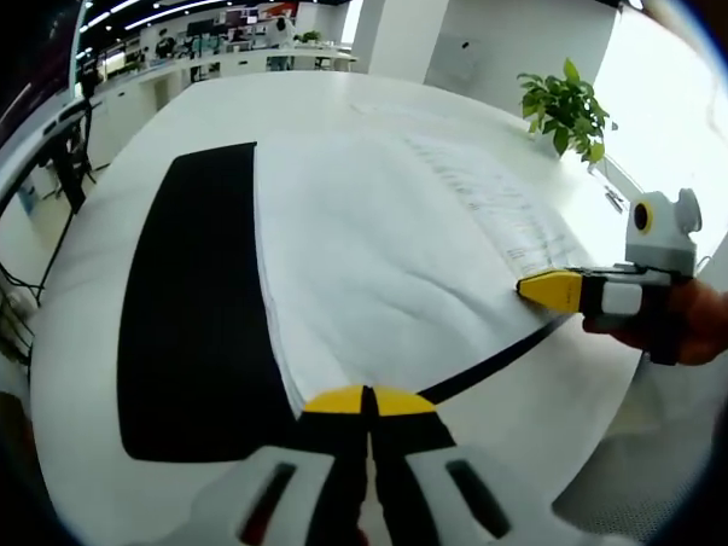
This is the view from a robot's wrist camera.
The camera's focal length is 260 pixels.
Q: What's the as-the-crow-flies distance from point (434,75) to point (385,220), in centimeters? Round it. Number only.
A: 368
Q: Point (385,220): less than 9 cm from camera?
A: No
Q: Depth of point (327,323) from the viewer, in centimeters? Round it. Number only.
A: 14
